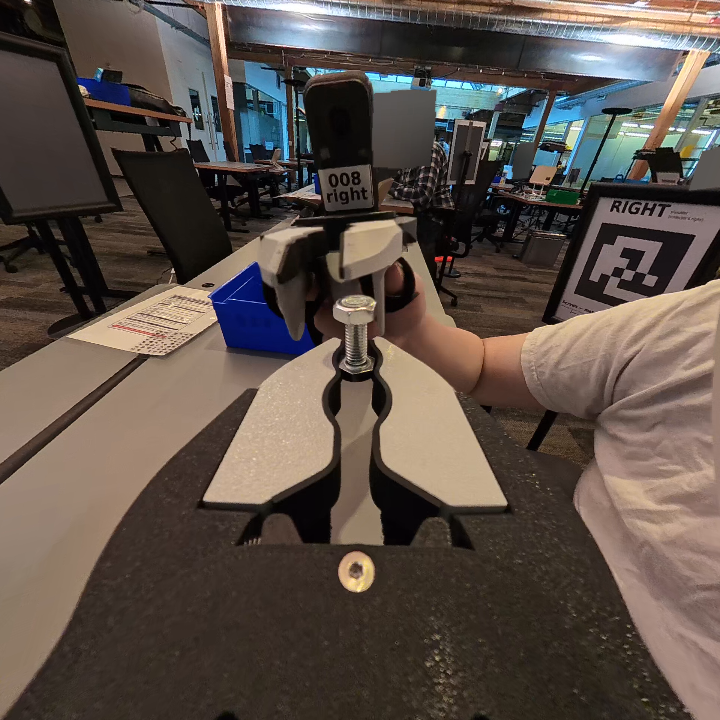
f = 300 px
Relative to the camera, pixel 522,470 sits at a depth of 7.1 cm.
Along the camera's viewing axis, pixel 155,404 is 42.9 cm out.
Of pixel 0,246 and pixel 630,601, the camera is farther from pixel 0,246.
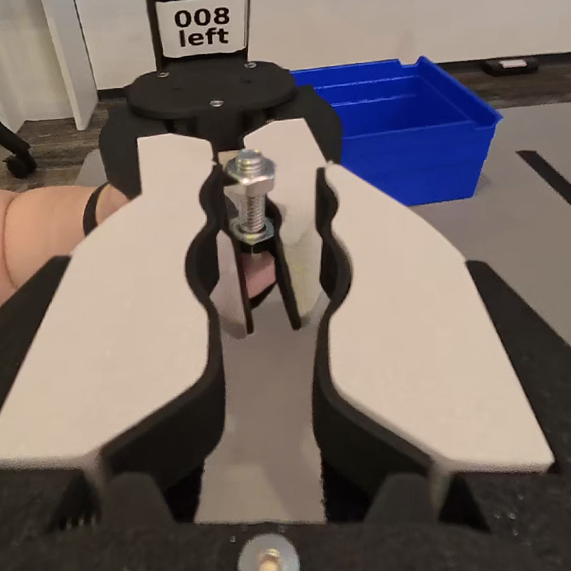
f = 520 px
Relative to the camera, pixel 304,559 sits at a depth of 5.4 cm.
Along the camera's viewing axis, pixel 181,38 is 21.4 cm out.
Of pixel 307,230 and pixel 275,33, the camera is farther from pixel 275,33.
